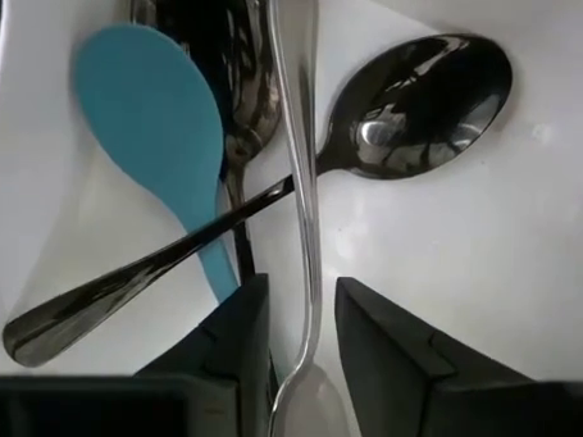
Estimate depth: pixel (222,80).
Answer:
0.124 m
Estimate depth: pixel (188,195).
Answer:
0.129 m
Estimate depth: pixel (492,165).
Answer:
0.147 m
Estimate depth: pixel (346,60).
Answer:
0.132 m
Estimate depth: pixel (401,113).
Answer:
0.132 m
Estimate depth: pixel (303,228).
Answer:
0.145 m
